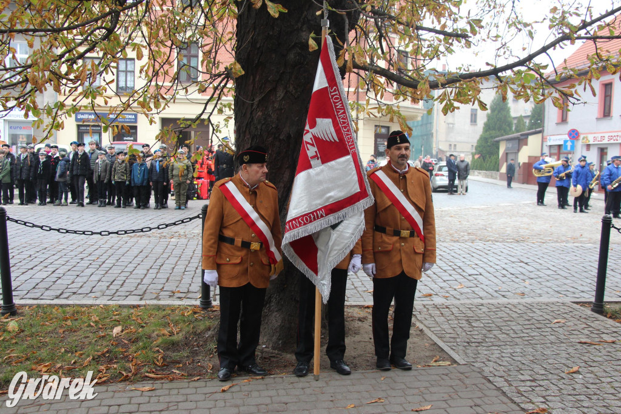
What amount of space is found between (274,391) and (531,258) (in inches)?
280

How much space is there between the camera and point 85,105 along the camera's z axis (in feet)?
18.0

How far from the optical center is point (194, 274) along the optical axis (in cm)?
778

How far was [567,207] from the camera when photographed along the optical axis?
20641 mm

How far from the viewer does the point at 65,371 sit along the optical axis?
14.3ft

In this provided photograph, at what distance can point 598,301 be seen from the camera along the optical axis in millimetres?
6469

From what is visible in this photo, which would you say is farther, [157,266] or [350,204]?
[157,266]

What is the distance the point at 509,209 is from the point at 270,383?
56.4ft

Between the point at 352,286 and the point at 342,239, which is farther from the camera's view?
the point at 352,286

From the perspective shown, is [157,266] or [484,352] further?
[157,266]

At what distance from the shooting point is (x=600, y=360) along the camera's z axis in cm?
485

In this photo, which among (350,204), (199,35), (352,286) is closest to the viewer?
(350,204)

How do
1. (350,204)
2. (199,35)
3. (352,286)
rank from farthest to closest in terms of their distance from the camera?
1. (352,286)
2. (199,35)
3. (350,204)

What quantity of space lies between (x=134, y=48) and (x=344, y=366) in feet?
12.5

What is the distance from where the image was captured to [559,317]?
616cm

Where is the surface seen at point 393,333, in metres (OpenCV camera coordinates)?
(0.76, 1.17, 4.72)

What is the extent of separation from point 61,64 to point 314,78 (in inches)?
105

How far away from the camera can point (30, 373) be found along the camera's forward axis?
4.28 metres

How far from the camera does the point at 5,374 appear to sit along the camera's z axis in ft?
13.8

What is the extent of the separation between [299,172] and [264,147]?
2.16ft

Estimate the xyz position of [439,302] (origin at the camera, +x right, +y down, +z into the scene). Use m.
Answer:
(1.72, 1.26, 6.77)

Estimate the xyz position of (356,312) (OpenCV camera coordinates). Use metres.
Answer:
(0.56, 1.29, 6.28)

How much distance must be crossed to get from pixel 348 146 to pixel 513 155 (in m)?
48.6
